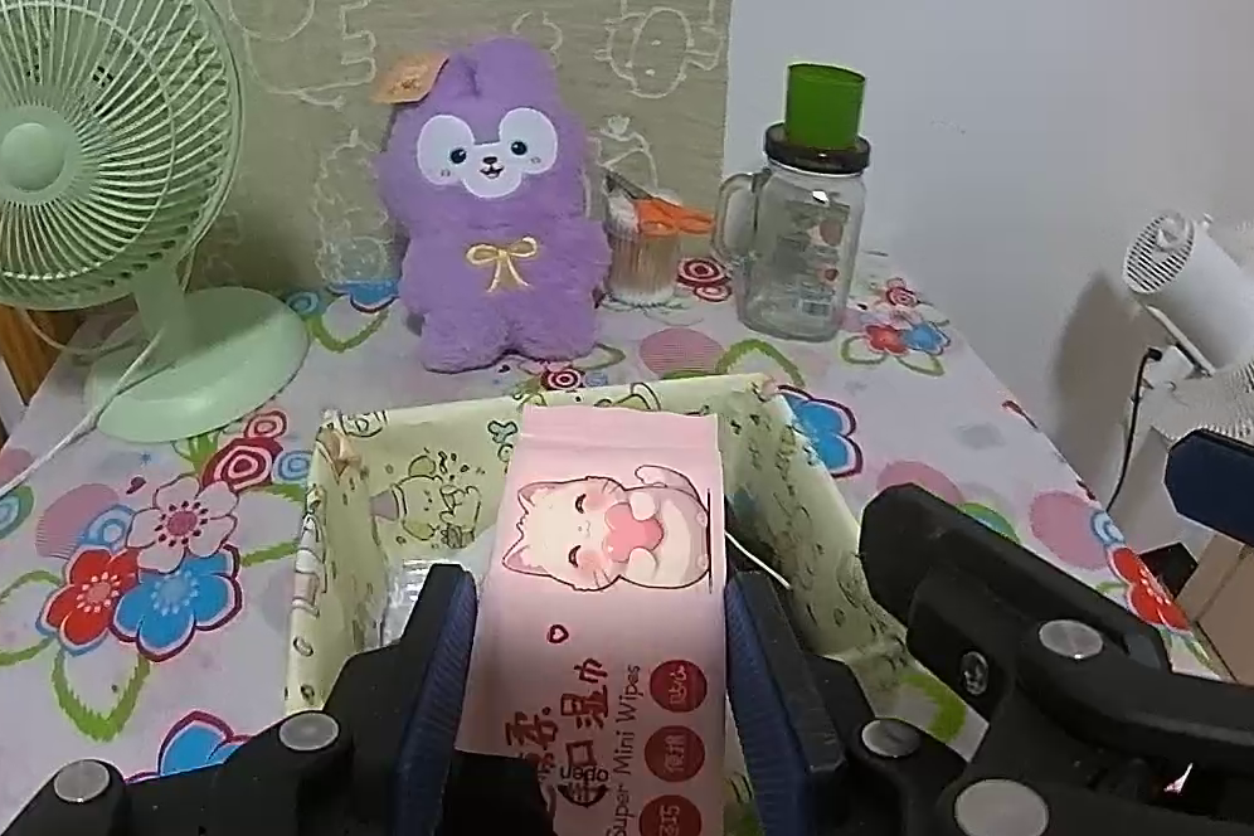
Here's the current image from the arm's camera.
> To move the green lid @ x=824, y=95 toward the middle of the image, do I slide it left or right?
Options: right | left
left
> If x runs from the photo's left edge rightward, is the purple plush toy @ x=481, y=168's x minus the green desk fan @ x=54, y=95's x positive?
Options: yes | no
yes
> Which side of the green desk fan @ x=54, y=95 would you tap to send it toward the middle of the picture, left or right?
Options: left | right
left
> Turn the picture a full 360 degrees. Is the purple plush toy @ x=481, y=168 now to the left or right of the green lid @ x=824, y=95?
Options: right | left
left
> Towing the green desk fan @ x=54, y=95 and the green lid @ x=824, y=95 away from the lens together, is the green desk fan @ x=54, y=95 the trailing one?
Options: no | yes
yes
